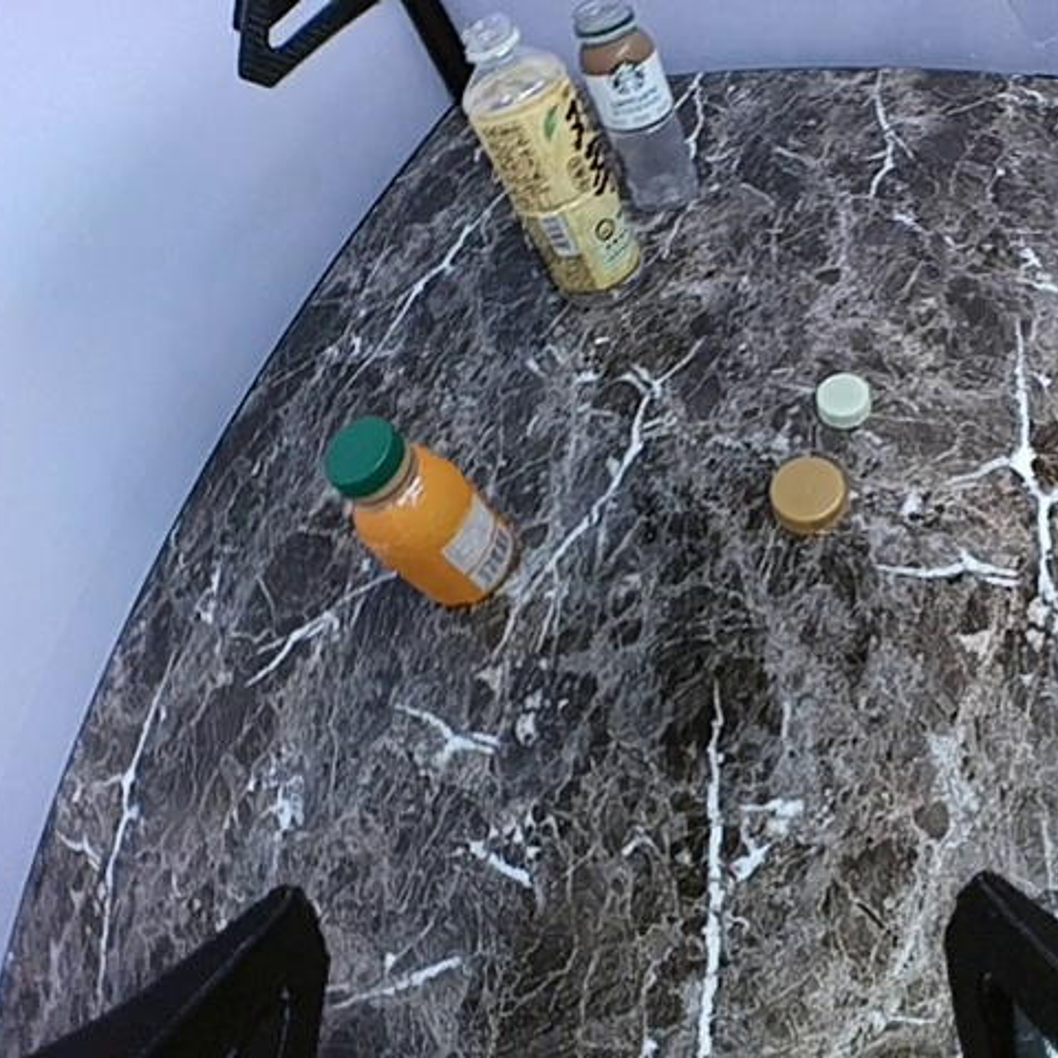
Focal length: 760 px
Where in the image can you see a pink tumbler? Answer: I can't see the pink tumbler here.
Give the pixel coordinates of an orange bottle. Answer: 437,527
